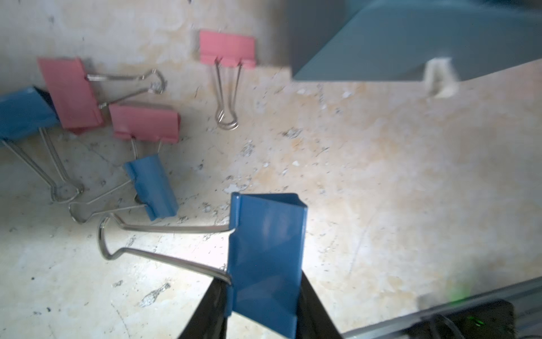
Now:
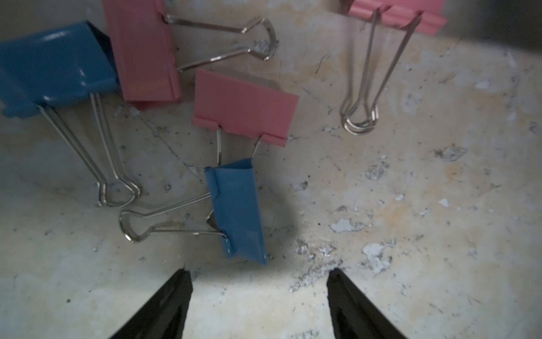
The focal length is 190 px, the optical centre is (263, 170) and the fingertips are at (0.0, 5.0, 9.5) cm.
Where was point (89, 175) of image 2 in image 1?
[43, 182]
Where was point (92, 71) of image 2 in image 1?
[38, 114]
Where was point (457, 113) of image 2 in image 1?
[290, 109]
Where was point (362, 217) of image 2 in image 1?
[244, 181]
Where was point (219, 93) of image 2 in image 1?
[127, 116]
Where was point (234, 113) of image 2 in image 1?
[140, 127]
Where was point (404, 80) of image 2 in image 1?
[253, 94]
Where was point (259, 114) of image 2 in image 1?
[156, 125]
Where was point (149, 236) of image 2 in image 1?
[93, 217]
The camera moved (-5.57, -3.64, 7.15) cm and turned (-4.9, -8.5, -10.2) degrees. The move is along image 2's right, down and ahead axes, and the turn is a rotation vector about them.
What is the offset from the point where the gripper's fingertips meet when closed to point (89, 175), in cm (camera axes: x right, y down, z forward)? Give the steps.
Match in image 1: (43, 182)
Lens distortion: small
Without the rotation = (43, 182) rotated by (4.9, 8.5, 10.2) degrees = (101, 134)
Disparity in y = 134 - 175 = -41 px
Pixels from centre = 134 - 170 = -36 px
Depth = (focal length · move down - pixels from centre · move ahead) / disparity = (190 · (-3.64) - (-36) · 7.15) / (-41) = (-691.6 - (-257.4)) / (-41) = -434.2 / (-41) = 10.6 cm
Right of the camera = (x - centre x) · depth / focal length = (89 - 263) · 10.6 / 190 = -9.7 cm
Down from the camera = (y - centre y) · depth / focal length = (175 - 170) · 10.6 / 190 = 0.3 cm
Offset = (right, down, depth) - fingertips = (-9.7, 0.3, 10.6) - (0.0, 5.0, 9.5) = (-9.7, -4.7, 1.1) cm
Is that point where the fingertips would close? no
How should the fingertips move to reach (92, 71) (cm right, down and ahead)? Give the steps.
Match in image 1: (38, 114)
Lens distortion: small, but non-square pixels can throw off triangulation
Estimated depth ≈ 8.7 cm
Right of the camera ≈ -7.9 cm
Down from the camera ≈ -4.3 cm
Offset = (right, down, depth) - fingertips = (-7.9, -4.3, 8.7) - (0.0, 5.0, 9.5) = (-7.9, -9.3, -0.8) cm
Is that point where the fingertips would close? no
